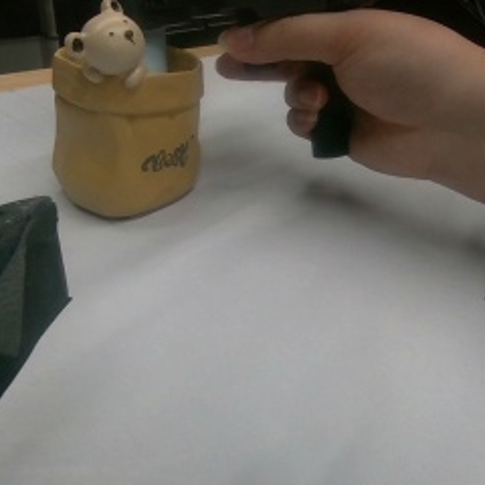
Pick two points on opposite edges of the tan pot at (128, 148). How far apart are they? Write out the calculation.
Actual size ≈ 7.3 cm
Opposite edges: (57, 133), (197, 133)
Size in the image = 197 - 57 = 140 px
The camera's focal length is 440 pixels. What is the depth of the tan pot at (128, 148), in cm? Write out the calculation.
Distance = focal length * actual size / size in the image = 440 * 7.3 / 140 = 22.9 cm
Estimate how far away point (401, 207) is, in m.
0.295
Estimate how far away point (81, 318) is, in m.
0.183
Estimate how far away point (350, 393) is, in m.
0.170
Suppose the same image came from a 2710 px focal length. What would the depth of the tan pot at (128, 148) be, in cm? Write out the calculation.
Distance = focal length * actual size / size in the image = 2710 * 7.3 / 140 = 141.3 cm
